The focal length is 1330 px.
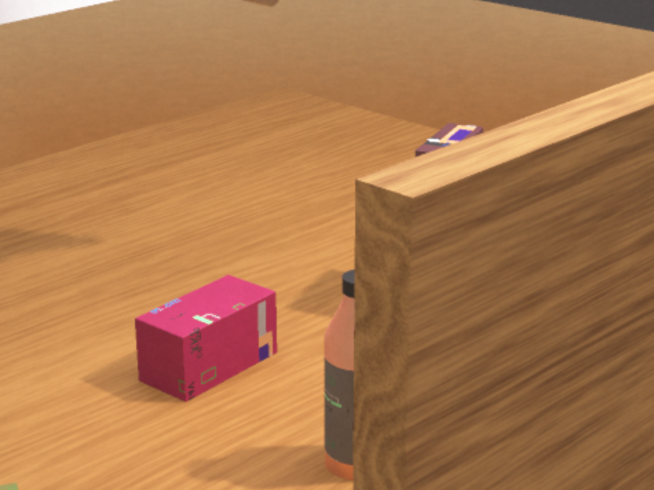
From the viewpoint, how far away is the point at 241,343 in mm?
1281

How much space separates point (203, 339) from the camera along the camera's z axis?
48.56 inches

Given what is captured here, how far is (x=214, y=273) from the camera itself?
4.958 ft

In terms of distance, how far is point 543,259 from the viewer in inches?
15.42

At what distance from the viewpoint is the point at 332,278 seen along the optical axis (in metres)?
1.497

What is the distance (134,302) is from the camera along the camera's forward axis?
1.440 m

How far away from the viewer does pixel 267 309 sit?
4.264 feet

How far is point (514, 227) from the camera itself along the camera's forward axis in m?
0.376
